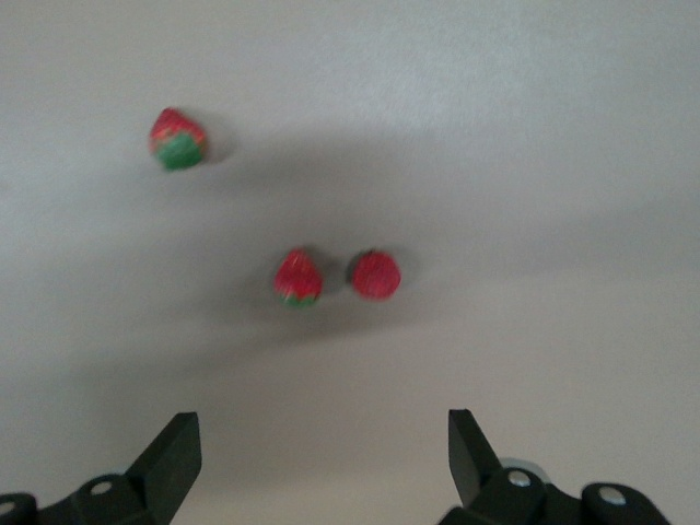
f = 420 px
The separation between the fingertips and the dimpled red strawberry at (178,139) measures 18.2 cm.
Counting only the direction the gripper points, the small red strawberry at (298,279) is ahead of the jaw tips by 11.5 cm.
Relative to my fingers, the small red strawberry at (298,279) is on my left.
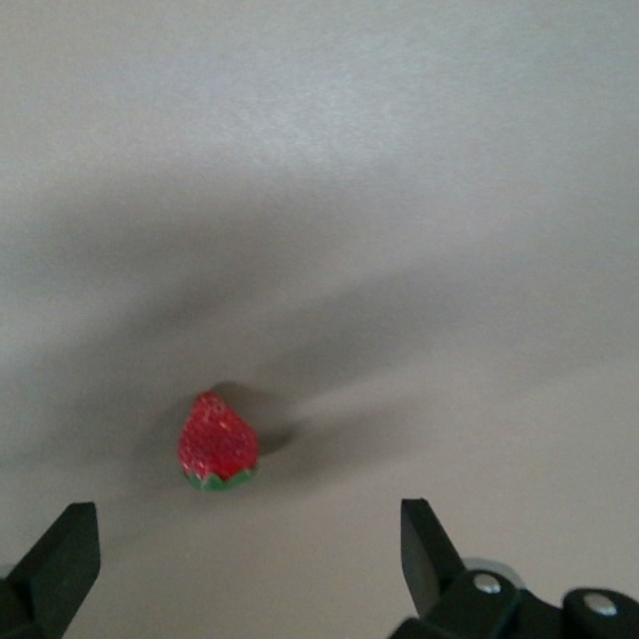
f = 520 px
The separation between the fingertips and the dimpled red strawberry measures 3.5 cm.
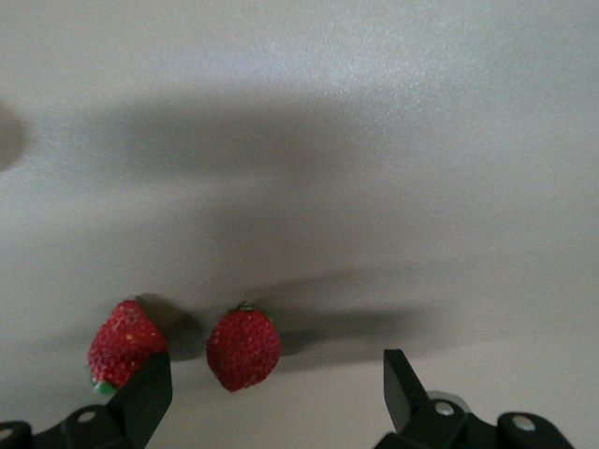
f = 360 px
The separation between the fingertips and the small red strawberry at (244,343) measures 1.9 cm.
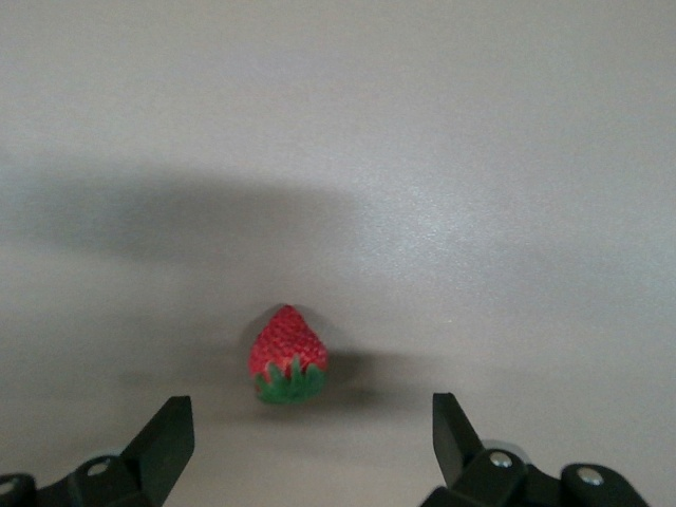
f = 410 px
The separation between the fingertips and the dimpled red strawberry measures 2.3 cm.
